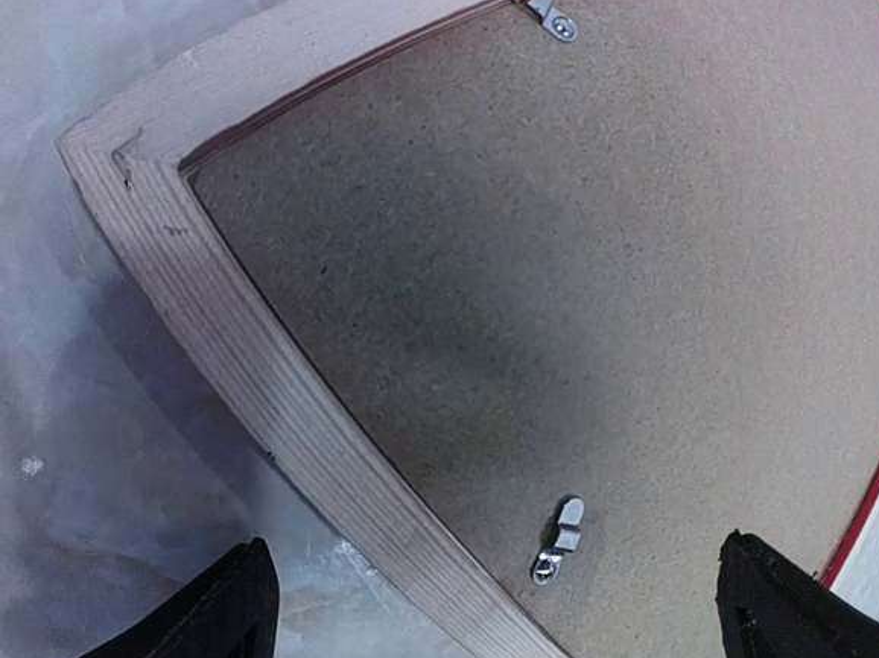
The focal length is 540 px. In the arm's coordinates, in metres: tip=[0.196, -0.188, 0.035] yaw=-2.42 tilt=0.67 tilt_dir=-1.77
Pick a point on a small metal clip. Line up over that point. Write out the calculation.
Small metal clip: pixel (545, 567)
Going straight down, the gripper lands at: (442, 534)
Error right in the picture ~ 0.024 m
Error up in the picture ~ -0.015 m
Picture right, in the arm's axes = (cos(yaw), sin(yaw)) = (cos(-2.42), sin(-2.42)) = (-0.751, -0.661)
Picture up, in the arm's axes = (-sin(yaw), cos(yaw)) = (0.661, -0.751)
Move = error right * picture right + error up * picture up = 0.024 * (-0.751, -0.661) + (-0.015) * (0.661, -0.751) = (-0.028, -0.005) m
Goal = tip + move = (0.196, -0.188) + (-0.028, -0.005) = (0.168, -0.193) m
Length of the move = sqrt((-0.028)**2 + (-0.005)**2) = 0.028 m
Lined up before the move (within 0.02 m)? 0.028 >= 0.02, so no
